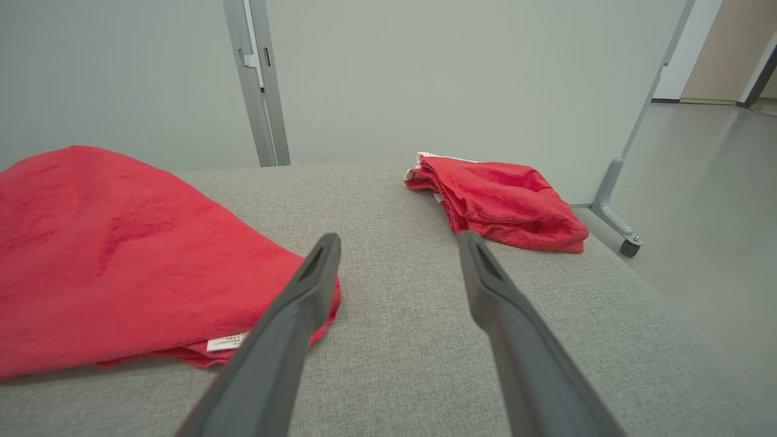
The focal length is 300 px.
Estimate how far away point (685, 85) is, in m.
2.569
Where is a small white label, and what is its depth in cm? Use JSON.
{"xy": [220, 345], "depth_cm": 18.0}
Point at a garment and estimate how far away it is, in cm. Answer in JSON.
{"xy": [500, 201], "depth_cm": 30.1}
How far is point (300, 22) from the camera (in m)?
0.602
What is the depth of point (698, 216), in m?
1.105
